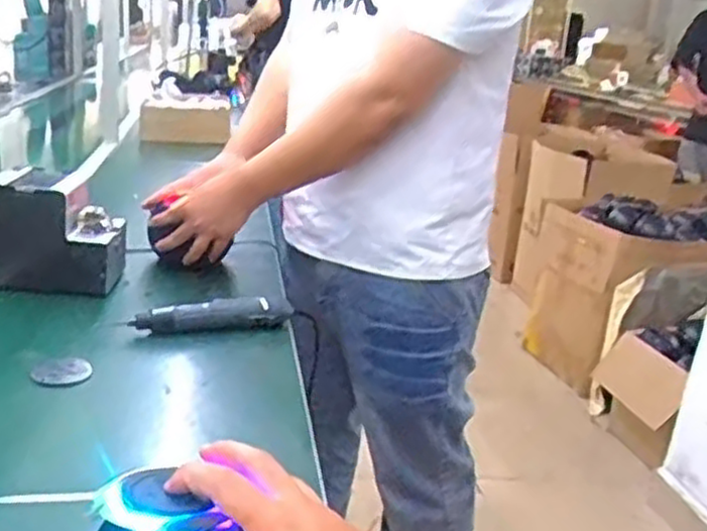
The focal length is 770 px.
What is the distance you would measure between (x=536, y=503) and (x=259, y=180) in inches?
61.81

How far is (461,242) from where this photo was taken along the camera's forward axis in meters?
1.181

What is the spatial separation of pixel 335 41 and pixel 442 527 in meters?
0.842

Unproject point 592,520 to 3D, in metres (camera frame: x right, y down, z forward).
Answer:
(0.680, 0.726, 2.223)

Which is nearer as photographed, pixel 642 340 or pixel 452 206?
pixel 452 206

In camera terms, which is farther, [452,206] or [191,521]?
[452,206]

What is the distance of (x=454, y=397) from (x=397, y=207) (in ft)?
1.123

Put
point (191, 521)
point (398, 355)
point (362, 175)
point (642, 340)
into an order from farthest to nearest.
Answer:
point (642, 340) > point (398, 355) > point (362, 175) > point (191, 521)

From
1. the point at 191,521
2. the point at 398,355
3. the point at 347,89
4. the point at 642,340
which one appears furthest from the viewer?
the point at 642,340

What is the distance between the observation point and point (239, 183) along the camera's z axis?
3.585ft

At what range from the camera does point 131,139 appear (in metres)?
2.249

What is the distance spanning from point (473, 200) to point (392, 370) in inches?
11.97

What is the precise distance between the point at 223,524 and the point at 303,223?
2.800ft

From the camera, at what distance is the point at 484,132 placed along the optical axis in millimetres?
1165

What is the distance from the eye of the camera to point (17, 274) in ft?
3.365

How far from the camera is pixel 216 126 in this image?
2250 mm

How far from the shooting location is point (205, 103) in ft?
7.706

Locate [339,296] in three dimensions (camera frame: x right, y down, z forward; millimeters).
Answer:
(-24, 51, 1276)

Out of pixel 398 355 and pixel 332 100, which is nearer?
pixel 332 100

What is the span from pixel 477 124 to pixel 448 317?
298 millimetres

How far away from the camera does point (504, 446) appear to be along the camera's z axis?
2391 mm

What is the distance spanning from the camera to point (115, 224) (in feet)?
3.599

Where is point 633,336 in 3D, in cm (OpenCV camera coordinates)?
(97.4, 24.7, 272.2)
